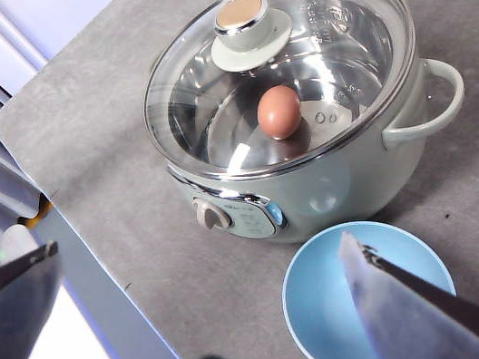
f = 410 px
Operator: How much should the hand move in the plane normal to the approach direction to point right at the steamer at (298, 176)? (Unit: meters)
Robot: right by 0.068 meters, down by 0.036 meters
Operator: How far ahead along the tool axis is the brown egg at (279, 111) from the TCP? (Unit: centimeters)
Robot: about 26.0 centimeters
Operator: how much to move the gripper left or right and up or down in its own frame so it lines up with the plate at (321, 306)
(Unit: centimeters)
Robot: right by 9.8 centimeters, down by 15.7 centimeters
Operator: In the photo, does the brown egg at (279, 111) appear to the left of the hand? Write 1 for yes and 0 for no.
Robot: 0
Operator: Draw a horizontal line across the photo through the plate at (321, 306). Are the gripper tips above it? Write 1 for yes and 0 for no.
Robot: 1
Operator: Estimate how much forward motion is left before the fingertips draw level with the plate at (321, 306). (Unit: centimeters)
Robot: about 16.5 centimeters
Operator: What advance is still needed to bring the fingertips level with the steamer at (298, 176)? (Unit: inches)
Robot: about 6.3 inches
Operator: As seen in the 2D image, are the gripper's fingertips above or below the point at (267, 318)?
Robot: above
